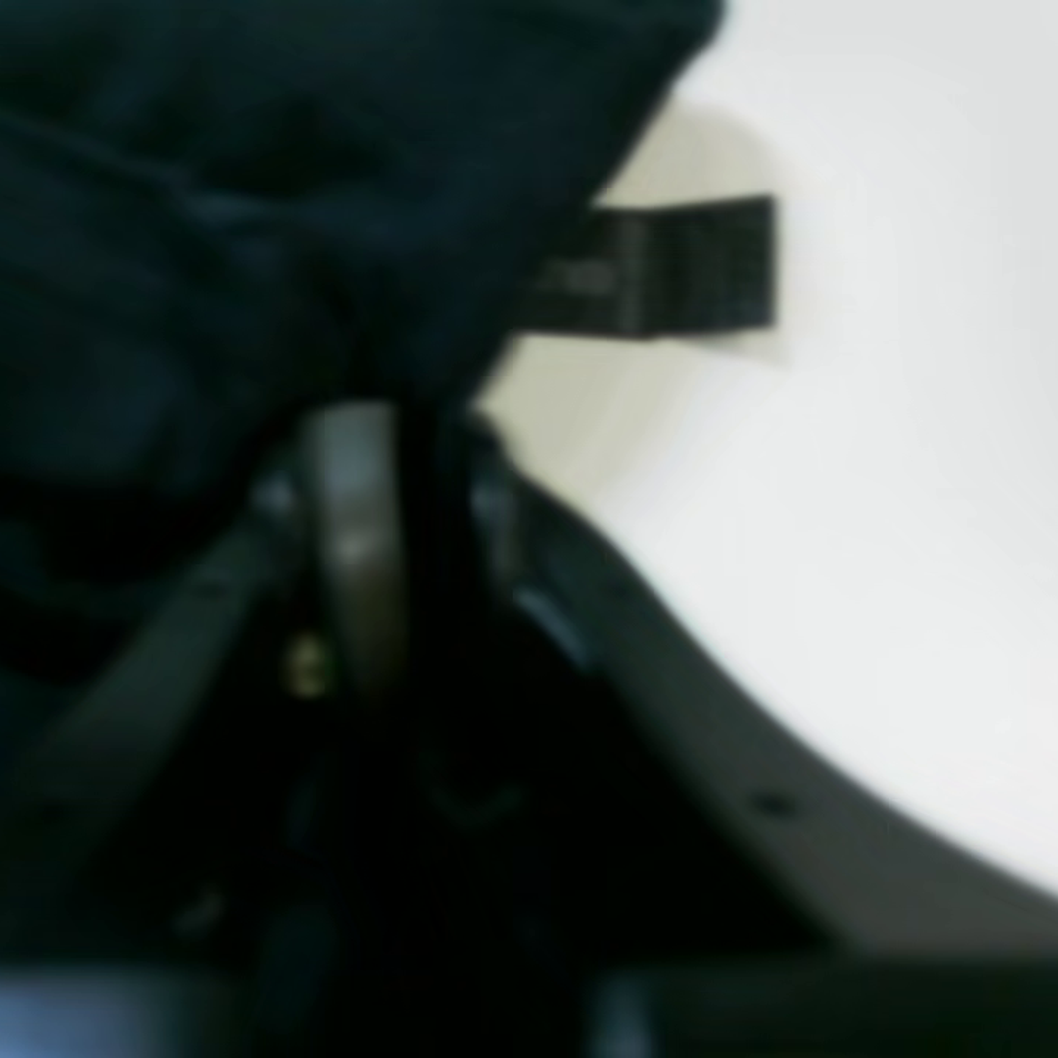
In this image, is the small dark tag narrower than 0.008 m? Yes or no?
no

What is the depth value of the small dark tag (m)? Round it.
The small dark tag sits about 0.12 m away.

